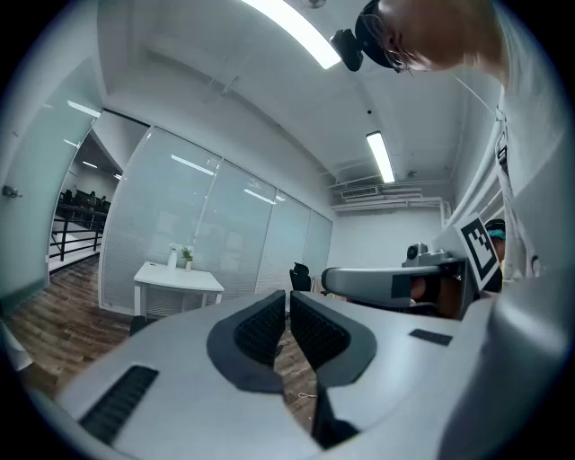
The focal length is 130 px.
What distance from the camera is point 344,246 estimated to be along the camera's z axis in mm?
3486

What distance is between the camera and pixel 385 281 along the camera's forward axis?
97 millimetres

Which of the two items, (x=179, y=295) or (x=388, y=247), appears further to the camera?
(x=388, y=247)

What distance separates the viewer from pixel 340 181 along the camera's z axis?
3.369m

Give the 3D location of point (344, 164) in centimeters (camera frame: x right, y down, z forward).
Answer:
(125.9, -144.2, 275.1)

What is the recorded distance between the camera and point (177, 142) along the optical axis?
4.081ft

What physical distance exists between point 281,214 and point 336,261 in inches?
82.72

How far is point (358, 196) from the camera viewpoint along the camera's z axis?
9.878 ft

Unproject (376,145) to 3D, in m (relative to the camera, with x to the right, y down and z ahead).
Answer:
(1.191, -1.133, 1.465)

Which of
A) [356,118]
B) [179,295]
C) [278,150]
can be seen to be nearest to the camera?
[179,295]

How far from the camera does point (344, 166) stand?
2804 millimetres

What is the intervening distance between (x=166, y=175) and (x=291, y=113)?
206.6 cm

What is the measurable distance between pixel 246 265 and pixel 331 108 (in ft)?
9.092

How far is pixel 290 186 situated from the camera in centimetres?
261.6

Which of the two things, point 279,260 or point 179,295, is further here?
point 279,260

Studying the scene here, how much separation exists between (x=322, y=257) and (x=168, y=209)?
3.320 m

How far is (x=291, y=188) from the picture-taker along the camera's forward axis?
2638mm

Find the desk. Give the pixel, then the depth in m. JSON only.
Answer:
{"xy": [177, 278], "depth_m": 1.003}
